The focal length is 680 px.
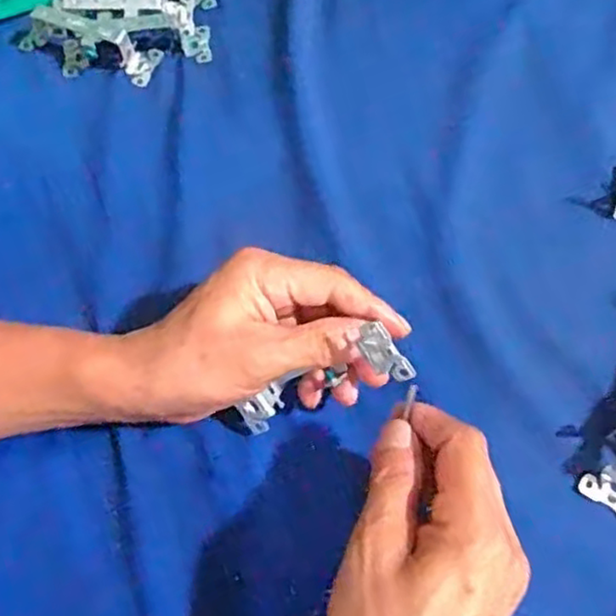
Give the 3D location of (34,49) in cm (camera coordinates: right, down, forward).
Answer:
(-19.9, -18.9, 49.2)

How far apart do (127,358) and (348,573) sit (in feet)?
0.478

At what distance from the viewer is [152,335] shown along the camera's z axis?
335 millimetres

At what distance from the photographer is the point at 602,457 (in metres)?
0.359

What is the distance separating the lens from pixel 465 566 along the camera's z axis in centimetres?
25.8

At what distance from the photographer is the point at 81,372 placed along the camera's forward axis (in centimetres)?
33.7

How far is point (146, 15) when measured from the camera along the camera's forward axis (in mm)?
466

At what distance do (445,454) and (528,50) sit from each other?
0.365 meters

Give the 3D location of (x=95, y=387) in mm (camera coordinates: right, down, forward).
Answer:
(-104, 39, 337)

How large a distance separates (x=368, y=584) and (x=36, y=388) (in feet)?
0.612

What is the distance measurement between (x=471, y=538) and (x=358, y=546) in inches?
1.81

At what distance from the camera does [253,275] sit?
329 millimetres

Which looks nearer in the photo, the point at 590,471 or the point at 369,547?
the point at 369,547

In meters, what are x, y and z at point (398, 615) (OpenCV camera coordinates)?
(0.034, 0.114, 0.256)

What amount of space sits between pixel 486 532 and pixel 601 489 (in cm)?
12.5

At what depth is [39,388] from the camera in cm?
34.0

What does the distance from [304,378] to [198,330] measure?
7.3 centimetres

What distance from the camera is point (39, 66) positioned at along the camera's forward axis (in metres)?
0.490

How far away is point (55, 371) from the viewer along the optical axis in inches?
13.31
